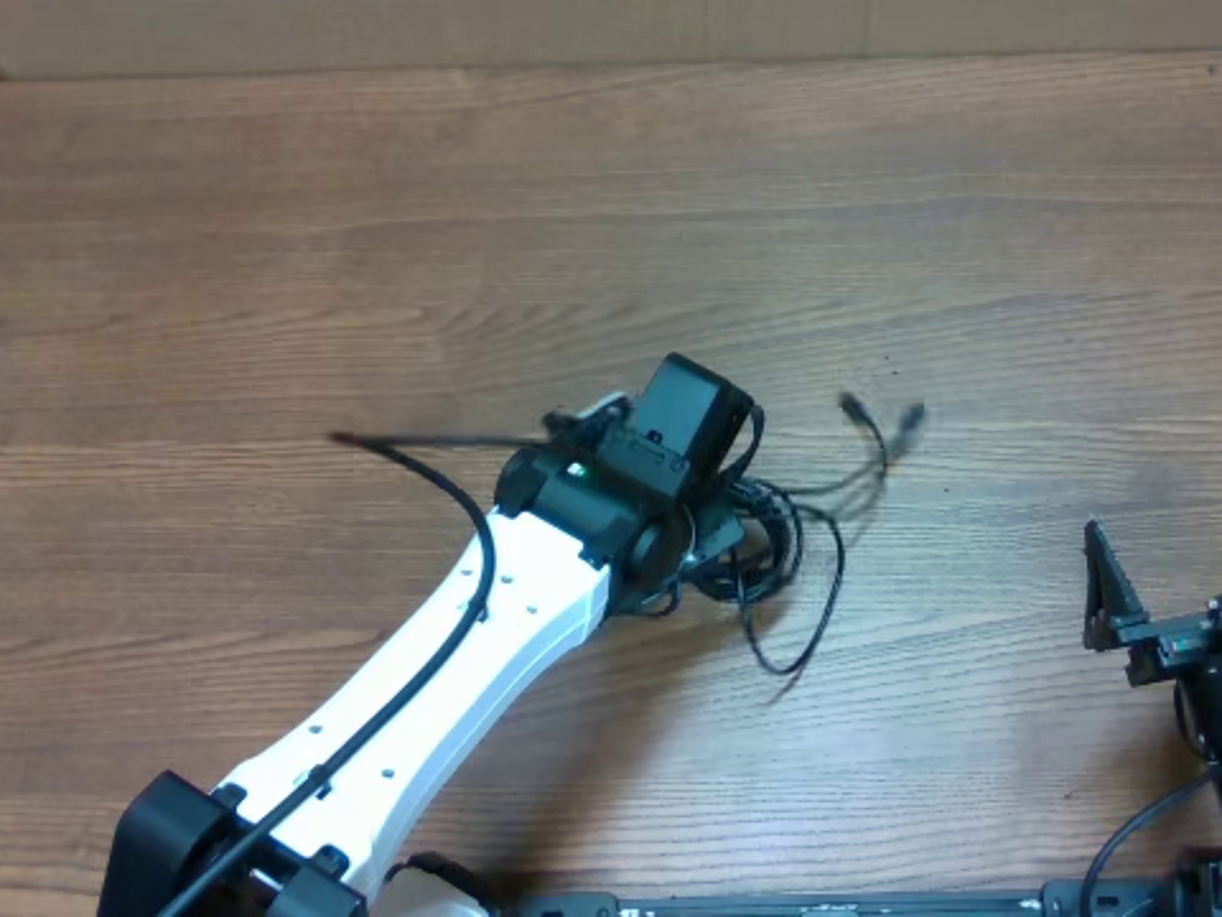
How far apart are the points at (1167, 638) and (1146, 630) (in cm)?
1.2
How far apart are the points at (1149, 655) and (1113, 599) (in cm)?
3.8
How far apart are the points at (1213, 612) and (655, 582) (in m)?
0.335
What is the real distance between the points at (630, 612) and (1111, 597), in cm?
29.4
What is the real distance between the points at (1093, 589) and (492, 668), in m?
0.415
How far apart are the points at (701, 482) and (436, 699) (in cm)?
21.5
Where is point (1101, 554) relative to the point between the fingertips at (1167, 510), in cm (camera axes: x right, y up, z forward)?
-4.9, -2.6, -2.4
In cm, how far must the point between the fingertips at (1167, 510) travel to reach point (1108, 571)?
6.9
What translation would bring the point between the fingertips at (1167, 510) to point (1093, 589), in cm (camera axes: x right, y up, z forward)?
-4.9, -5.0, -0.5
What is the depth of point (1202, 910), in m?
0.655
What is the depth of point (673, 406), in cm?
61.1
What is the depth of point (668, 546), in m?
0.578
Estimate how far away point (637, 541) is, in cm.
54.8
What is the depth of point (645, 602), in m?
0.729
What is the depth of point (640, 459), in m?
0.609
